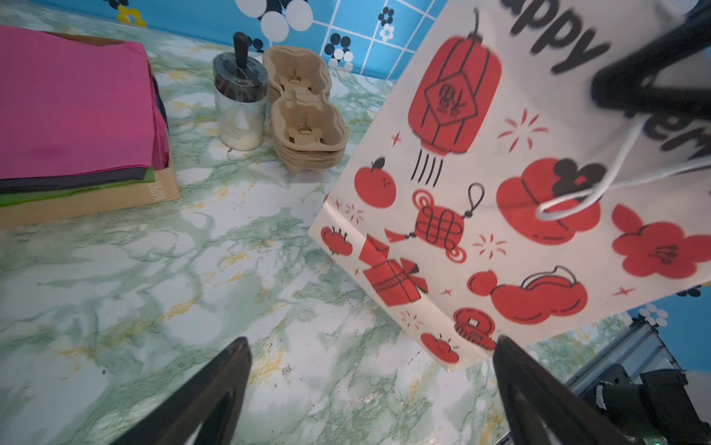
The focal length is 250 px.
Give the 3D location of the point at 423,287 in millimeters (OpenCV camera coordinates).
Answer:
(46, 68, 220)

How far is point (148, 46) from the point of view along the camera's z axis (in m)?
0.41

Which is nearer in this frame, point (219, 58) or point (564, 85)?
point (564, 85)

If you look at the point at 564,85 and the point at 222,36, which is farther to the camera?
the point at 222,36

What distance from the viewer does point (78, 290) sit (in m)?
0.24

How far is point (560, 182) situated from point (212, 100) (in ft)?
1.58

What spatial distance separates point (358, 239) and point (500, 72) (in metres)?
0.16

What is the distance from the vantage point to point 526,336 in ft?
0.63

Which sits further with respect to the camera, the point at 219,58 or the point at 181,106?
the point at 181,106

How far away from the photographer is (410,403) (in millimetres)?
302

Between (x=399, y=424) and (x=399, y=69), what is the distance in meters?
0.72

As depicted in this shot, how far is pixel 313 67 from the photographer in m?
0.44

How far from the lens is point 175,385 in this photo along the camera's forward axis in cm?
23.2

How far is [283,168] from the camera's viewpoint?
40.1cm

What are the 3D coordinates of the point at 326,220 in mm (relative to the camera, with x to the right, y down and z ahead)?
(-43, 13, 243)

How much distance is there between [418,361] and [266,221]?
0.27m

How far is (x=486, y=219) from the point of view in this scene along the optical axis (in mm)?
170
